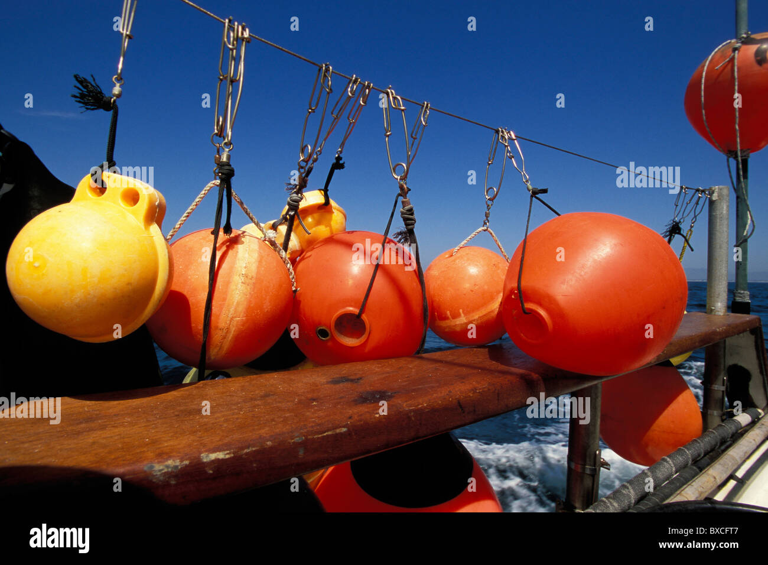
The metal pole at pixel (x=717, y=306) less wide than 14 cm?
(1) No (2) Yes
2
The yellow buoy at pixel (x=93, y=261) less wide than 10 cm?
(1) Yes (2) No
2
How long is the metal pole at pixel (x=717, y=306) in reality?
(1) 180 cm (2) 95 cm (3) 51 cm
2
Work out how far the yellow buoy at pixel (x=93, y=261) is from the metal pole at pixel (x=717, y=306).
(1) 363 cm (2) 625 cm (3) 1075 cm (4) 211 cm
4
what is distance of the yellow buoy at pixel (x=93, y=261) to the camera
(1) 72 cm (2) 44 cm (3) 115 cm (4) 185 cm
1
